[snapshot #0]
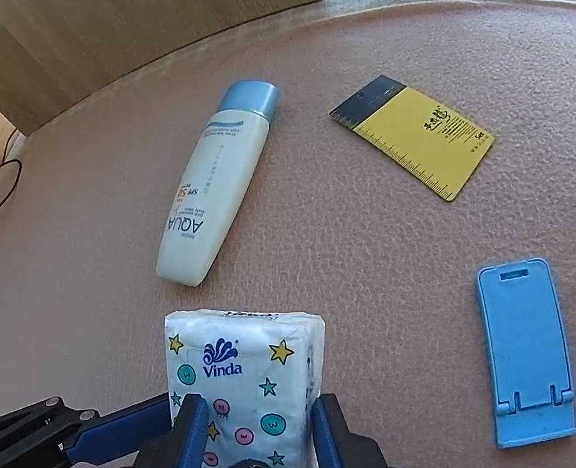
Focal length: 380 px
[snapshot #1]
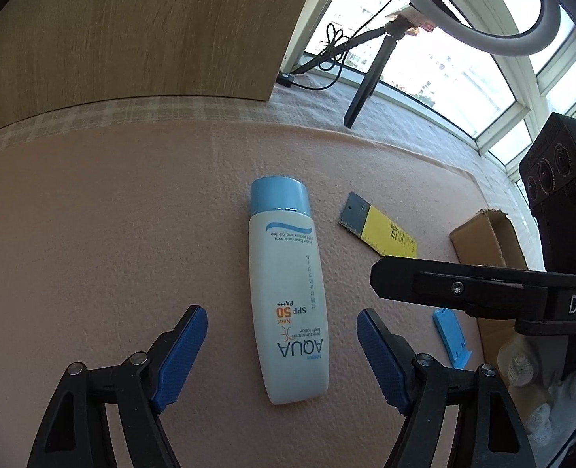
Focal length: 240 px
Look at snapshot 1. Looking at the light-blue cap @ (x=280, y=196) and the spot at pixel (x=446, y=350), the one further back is the spot at pixel (x=446, y=350).
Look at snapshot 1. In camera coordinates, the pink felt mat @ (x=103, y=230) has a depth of 12.5 centimetres.
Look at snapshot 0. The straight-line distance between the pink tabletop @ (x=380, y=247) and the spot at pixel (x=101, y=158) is 30.3 centimetres.
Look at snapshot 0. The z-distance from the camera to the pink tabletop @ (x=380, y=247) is 18.4 centimetres.
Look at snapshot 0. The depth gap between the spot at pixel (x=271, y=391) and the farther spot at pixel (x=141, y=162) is 20.7 centimetres.
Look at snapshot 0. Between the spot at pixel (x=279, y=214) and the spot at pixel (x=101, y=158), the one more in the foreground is the spot at pixel (x=279, y=214).
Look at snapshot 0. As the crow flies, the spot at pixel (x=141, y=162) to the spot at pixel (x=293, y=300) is 20.2 centimetres.
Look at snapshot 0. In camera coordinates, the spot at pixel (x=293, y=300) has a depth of 19.1 centimetres.
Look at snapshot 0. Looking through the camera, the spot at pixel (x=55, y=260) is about 31.7 centimetres away.
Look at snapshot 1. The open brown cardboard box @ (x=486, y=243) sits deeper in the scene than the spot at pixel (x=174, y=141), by 4.4 centimetres.
